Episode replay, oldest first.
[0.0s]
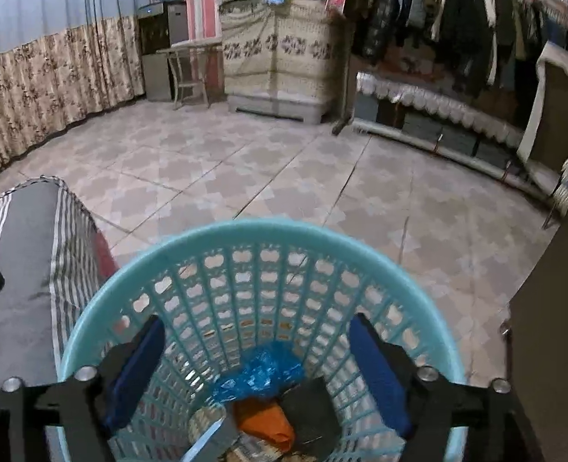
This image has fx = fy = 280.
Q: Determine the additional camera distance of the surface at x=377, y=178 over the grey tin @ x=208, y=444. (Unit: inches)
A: 44.3
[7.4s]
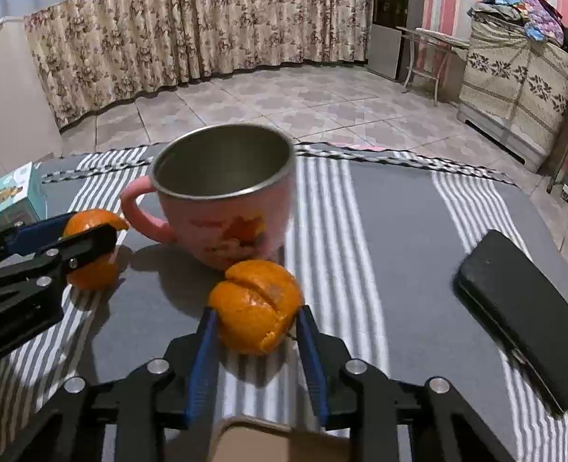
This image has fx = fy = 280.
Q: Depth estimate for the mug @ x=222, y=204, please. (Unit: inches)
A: 4.8
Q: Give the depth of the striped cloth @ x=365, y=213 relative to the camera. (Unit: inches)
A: 8.6
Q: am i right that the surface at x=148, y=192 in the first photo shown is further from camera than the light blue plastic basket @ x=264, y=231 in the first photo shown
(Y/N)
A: Y
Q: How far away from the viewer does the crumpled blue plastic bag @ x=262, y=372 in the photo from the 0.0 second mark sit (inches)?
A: 10.2
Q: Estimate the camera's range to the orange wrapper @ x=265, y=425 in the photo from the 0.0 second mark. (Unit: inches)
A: 9.7
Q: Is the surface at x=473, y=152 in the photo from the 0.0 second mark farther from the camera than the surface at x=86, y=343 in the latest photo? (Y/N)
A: Y
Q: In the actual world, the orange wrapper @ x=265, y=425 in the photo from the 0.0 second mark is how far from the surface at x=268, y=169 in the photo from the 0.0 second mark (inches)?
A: 47.1
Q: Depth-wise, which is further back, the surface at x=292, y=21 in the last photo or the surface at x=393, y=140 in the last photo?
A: surface at x=292, y=21 in the last photo
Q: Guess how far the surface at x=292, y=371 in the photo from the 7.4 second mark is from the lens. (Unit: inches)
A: 5.3
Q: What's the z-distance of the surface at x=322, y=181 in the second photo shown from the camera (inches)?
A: 9.5
